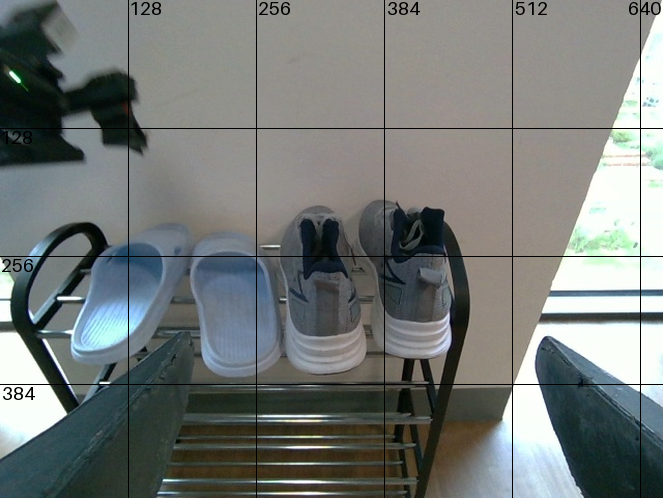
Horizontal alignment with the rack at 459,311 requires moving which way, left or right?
Right.

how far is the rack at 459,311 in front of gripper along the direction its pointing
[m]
Approx. 0.27m.

